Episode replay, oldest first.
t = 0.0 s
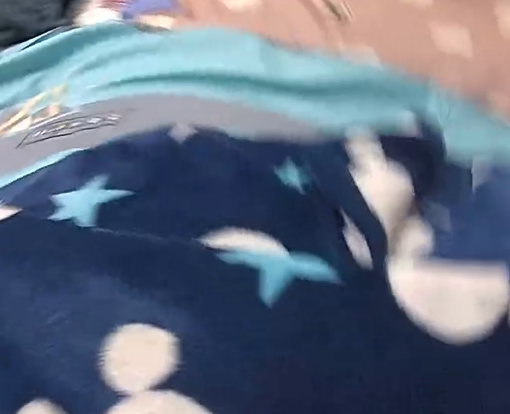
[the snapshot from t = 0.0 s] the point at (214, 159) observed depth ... 29.0 cm
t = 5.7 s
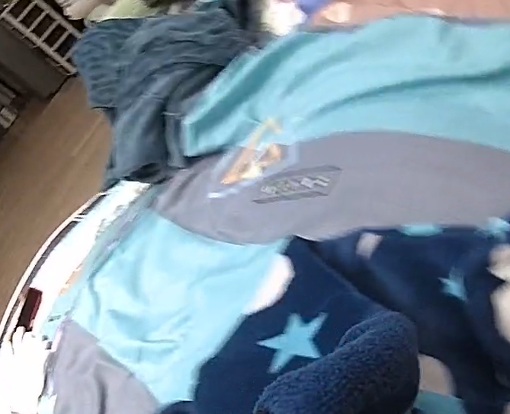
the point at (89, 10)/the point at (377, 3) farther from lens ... the point at (89, 10)
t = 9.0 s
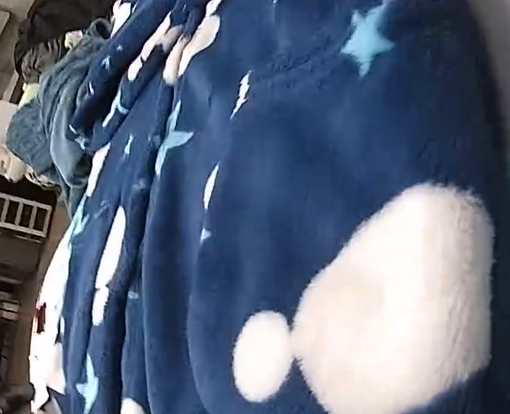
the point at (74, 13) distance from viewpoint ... 124.7 cm
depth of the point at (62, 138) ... 105.4 cm
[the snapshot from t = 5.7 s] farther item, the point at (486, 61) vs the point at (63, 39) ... the point at (63, 39)
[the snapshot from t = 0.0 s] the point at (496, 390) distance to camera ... 16.6 cm
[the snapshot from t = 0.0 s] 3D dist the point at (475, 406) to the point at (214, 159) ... 20.3 cm
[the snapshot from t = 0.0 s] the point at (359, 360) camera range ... 17.9 cm
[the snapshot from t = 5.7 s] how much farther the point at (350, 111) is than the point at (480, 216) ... 23.4 cm
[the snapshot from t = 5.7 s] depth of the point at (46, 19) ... 326.8 cm
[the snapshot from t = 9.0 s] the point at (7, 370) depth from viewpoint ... 394.1 cm
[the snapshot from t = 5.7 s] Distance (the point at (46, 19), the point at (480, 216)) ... 377.7 cm
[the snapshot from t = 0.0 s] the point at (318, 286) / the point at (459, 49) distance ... 58.7 cm
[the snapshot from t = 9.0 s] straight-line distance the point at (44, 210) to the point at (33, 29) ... 276.3 cm
